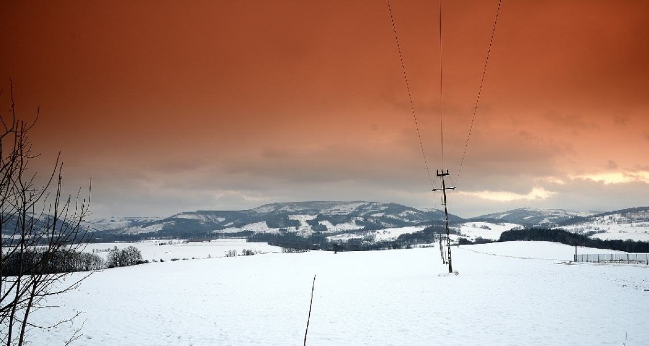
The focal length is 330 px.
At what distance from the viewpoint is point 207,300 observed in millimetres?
29688

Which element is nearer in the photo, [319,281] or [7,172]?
[7,172]

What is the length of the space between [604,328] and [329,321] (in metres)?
13.6

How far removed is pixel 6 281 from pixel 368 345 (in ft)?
46.6

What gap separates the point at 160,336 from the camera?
59.4 feet

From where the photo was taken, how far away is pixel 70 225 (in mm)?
5633

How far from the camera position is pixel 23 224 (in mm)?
4402

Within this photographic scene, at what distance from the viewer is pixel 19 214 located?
475 centimetres

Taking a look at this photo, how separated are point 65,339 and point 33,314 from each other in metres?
12.9

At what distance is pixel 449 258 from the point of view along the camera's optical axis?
3897 centimetres

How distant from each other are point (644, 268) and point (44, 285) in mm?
54867

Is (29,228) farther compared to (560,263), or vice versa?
(560,263)

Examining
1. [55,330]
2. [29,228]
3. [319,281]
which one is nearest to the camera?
[29,228]

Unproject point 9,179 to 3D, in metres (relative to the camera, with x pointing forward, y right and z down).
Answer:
(4.44, -4.22, 0.09)

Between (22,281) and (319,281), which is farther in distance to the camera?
(319,281)

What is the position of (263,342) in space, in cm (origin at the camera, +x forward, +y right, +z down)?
(1638, -299, 836)

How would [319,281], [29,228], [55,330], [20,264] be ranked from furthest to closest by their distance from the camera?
[319,281] → [55,330] → [29,228] → [20,264]

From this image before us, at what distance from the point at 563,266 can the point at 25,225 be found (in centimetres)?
5633

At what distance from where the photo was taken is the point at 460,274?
134 feet

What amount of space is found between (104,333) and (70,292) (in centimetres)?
2829

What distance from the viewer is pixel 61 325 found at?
21453mm

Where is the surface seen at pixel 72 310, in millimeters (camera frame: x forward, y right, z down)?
(27141, -20604, 11245)

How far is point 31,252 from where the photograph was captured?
16.9ft
